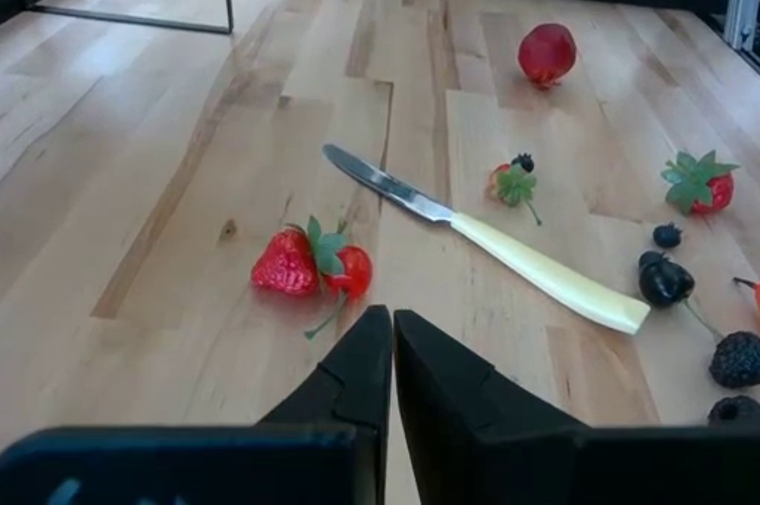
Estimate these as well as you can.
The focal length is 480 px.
[request] Is the pale-handled knife located at 605,306's pixel x-coordinate less than half the image width?
[reply] no
[request] If the items were numbered upward starting from the bottom of the picture, which of the pale-handled knife located at 605,306 or the strawberry located at 701,177 gets the smaller number?
[reply] the pale-handled knife
[request] Which way should I slide the crop box to centre the strawberry located at 701,177, left or right?
[reply] right
[request] In a per-half count of items, which half's total, right or left, does the strawberry located at 701,177 add to?
[reply] right
